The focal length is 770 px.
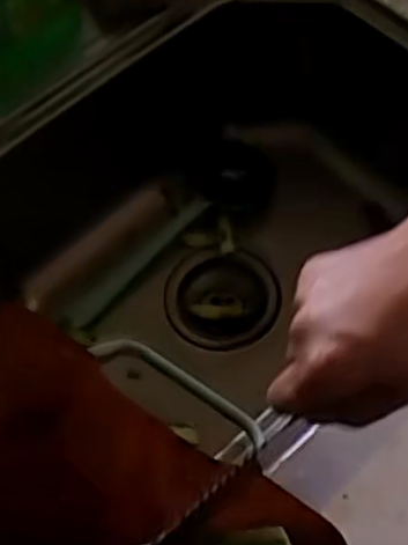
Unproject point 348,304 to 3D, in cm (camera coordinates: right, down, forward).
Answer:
(6.3, 1.5, 33.6)

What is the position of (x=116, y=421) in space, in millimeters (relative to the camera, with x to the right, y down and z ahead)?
(-53, 90, 459)

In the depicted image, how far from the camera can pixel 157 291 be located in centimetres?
73.5

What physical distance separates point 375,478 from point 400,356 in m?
0.163

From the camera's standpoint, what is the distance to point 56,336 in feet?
1.580

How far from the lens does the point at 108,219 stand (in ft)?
2.455

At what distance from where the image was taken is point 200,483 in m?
0.439

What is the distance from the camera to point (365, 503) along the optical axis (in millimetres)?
458

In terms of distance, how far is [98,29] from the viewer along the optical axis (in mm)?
677

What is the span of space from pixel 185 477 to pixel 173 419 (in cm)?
22.8

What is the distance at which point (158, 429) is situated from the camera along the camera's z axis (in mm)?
456

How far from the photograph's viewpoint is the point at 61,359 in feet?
1.552

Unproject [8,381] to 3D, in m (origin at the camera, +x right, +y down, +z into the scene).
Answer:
(-0.119, 0.067, 0.465)

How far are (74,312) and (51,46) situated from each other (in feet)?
0.771

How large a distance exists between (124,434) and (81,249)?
1.037 feet

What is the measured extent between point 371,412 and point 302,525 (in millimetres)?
105

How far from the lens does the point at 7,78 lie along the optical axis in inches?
25.43
